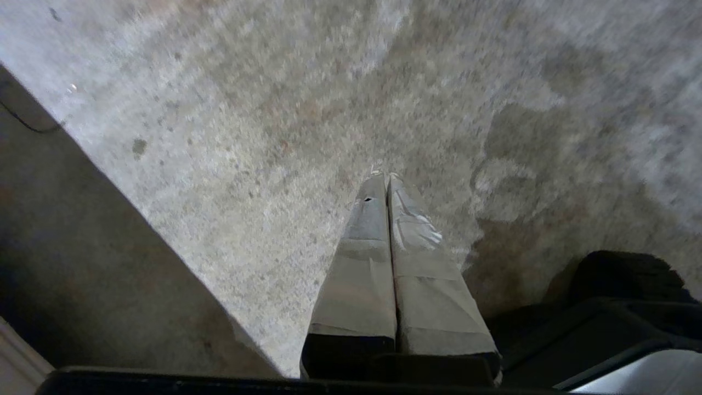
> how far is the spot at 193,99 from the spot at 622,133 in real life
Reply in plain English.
roughly 57.8 centimeters
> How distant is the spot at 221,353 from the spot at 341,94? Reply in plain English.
Looks like 44.8 centimeters.
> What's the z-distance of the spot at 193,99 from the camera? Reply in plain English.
I'd say 48.1 centimeters.
